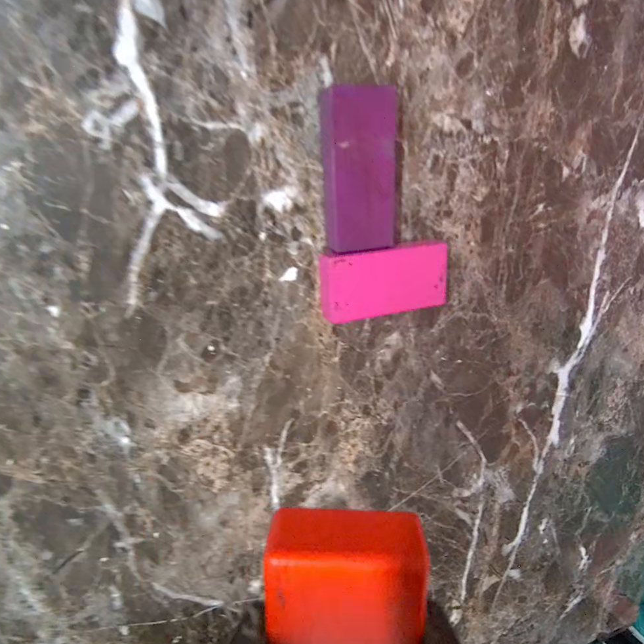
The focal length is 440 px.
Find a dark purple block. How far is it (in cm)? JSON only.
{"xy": [357, 109], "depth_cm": 17.7}
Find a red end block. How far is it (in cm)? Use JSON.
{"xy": [344, 563], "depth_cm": 7.7}
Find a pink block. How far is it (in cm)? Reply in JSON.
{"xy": [388, 281], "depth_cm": 20.6}
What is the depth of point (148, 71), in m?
0.161
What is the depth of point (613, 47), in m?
0.223
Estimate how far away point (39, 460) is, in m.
0.193
